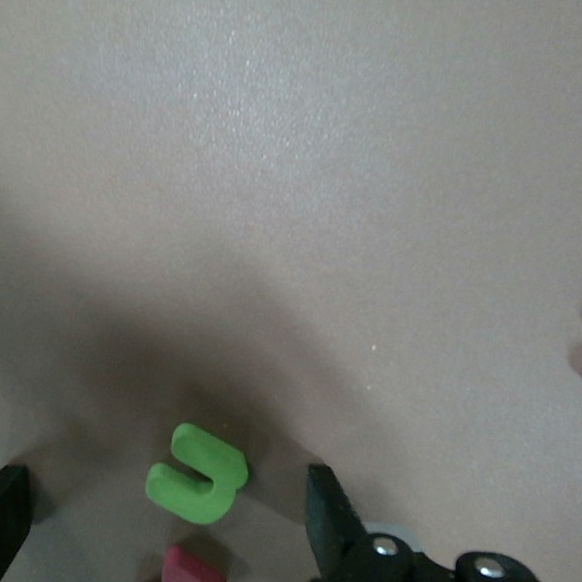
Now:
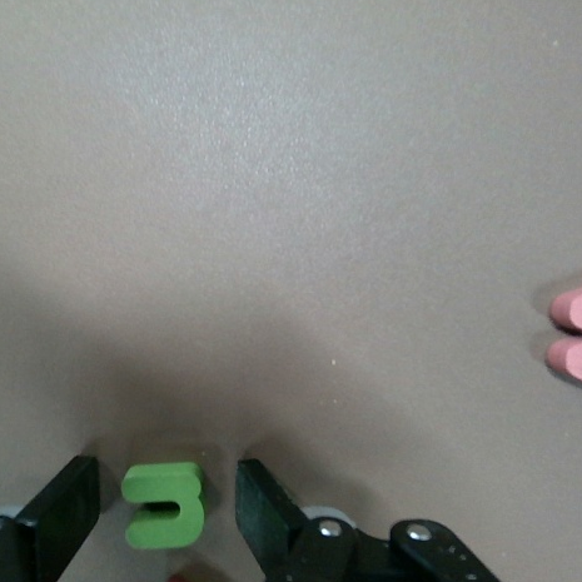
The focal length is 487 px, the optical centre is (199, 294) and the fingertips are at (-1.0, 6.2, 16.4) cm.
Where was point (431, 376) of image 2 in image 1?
[468, 373]
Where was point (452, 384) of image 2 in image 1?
[488, 385]
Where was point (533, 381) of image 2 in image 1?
[568, 390]
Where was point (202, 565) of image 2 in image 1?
[207, 535]
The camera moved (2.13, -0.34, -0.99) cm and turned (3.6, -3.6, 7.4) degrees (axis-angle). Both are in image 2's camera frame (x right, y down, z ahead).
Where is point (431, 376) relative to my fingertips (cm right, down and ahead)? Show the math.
Match in image 1: (468, 373)
Lens distortion: small
Corrected for the turn = (468, 373) rotated by (-3.6, 3.6, -7.4) degrees = (523, 369)
Disparity in x = 523 - 431 = 92 px
Pixels from centre = 523 - 199 = 324 px
Depth = (focal length * move right - pixels from centre * move ahead) / disparity = (487 * 2.13 - 324 * (-0.99)) / 92 = (1037.31 - (-320.76)) / 92 = 1358.07 / 92 = 14.8 cm
Right of the camera = (x - centre x) * depth / focal length = (431 - 199) * 14.8 / 487 = 7.1 cm
Down from the camera = (y - centre y) * depth / focal length = (376 - 294) * 14.8 / 487 = 2.5 cm
Offset = (right, down, depth) - fingertips = (7.1, 2.5, 14.8) - (-1.0, 6.2, 16.4) = (8.1, -3.7, -1.6) cm
Would closing now pinch that exact spot? no
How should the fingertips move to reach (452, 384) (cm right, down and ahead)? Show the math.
Match in image 1: (488, 385)
Lens distortion: small
Corrected for the turn = (488, 385) rotated by (-3.6, 3.6, -7.4) degrees = (547, 379)
Disparity in x = 547 - 452 = 95 px
Pixels from centre = 547 - 199 = 348 px
Depth = (focal length * move right - pixels from centre * move ahead) / disparity = (487 * 2.13 - 348 * (-0.99)) / 95 = (1037.31 - (-344.52)) / 95 = 1381.83 / 95 = 14.5 cm
Right of the camera = (x - centre x) * depth / focal length = (452 - 199) * 14.5 / 487 = 7.5 cm
Down from the camera = (y - centre y) * depth / focal length = (384 - 294) * 14.5 / 487 = 2.7 cm
Offset = (right, down, depth) - fingertips = (7.5, 2.7, 14.5) - (-1.0, 6.2, 16.4) = (8.5, -3.5, -1.9) cm
Would closing now pinch that exact spot? no
